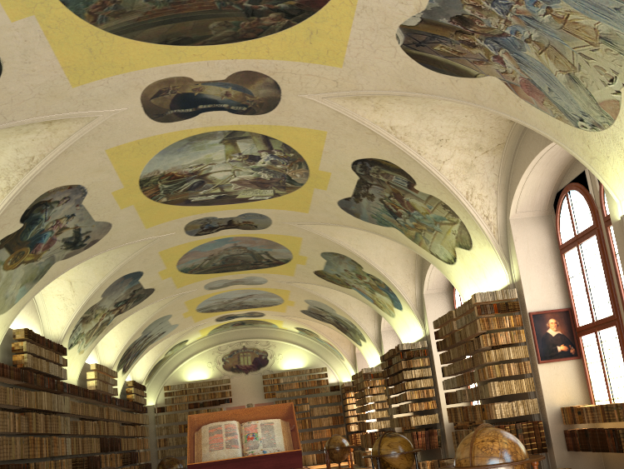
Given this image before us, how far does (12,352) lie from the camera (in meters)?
18.3

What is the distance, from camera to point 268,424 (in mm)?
8411

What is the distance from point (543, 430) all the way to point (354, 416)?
23.9 metres

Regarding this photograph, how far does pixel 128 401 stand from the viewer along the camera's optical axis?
32.3 meters

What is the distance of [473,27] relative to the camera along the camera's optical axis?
9.93 m

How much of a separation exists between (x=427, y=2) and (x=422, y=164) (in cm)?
489

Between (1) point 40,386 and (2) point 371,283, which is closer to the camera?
(1) point 40,386

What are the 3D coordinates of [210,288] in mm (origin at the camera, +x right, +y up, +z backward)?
(-3892, -2088, -28409)

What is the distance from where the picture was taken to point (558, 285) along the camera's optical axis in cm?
1449

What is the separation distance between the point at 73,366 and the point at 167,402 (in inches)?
569

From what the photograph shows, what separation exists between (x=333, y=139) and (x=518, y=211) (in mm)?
3974

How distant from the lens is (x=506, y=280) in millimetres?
15017

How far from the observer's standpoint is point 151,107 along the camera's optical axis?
1296 centimetres

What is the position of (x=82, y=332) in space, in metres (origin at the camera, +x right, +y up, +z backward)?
(-7.11, -3.05, -22.90)

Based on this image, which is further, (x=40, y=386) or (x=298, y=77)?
(x=40, y=386)

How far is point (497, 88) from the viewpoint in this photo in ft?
35.7

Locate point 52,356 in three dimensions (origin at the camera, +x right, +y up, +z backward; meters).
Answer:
(-6.84, -3.22, -19.39)

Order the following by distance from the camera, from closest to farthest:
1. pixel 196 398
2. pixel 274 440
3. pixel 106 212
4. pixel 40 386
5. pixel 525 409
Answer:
pixel 274 440 < pixel 525 409 < pixel 106 212 < pixel 40 386 < pixel 196 398

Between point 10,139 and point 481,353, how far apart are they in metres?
9.43

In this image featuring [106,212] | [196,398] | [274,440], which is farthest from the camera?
[196,398]

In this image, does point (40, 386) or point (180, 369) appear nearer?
point (40, 386)

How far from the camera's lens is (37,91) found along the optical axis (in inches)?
439

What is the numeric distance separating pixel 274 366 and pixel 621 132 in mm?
31163
